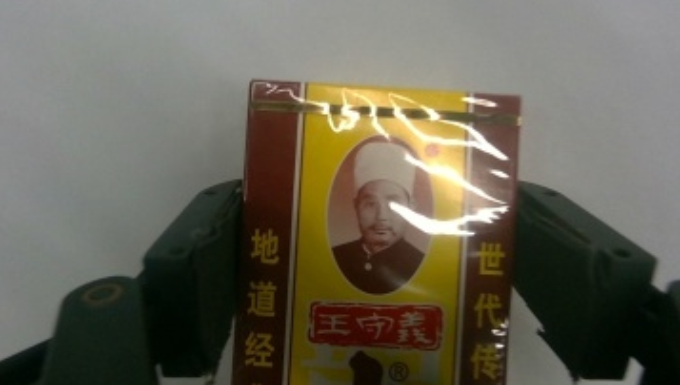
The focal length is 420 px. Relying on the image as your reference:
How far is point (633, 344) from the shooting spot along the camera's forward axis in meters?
0.066

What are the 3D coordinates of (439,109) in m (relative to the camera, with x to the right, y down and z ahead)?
(0.018, -0.015, 0.075)

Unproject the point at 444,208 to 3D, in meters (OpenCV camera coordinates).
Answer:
(0.019, 0.003, 0.076)

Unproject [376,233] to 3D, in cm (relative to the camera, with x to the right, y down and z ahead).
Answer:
(0.7, 0.7, 7.6)

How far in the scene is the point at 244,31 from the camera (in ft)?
0.377

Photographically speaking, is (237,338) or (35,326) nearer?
(237,338)

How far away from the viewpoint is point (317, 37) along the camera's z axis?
0.378 ft

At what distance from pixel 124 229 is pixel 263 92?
6.8 centimetres

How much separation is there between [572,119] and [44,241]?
0.151 m

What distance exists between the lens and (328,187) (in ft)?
0.249

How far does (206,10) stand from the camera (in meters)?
0.114

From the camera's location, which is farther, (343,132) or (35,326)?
(35,326)

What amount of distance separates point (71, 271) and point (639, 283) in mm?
132

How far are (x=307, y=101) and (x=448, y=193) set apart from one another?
0.101 ft

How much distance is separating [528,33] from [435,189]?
2.67 inches

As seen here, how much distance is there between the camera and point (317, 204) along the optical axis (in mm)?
76

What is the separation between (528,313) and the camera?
11.5 cm

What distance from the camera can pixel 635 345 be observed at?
66 millimetres

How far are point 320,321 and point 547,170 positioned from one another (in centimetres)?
7.7

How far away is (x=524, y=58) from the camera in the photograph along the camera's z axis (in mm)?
114

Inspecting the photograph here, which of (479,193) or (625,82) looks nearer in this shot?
(479,193)
